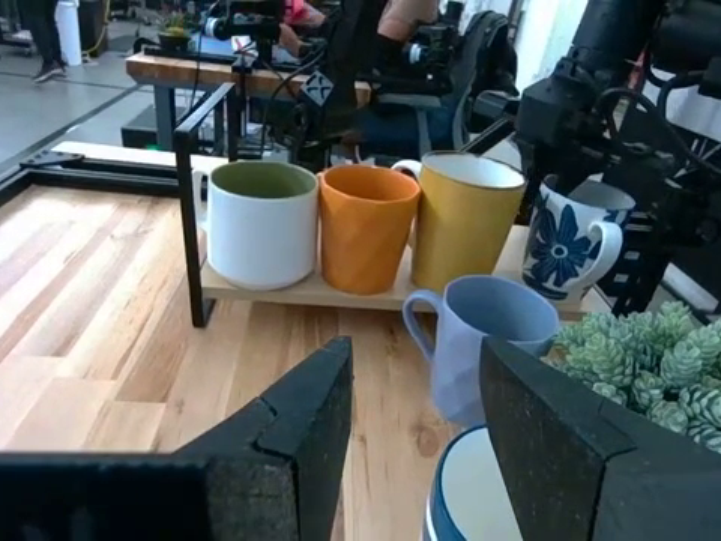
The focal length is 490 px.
From where the picture was taken, the white table mug located at 479,489 is about 220 millimeters away.
The scene depth at point 278,409 is 71 millimeters.
Relative to the camera, the blue flower located at 573,239 sits at a depth of 441 millimeters.
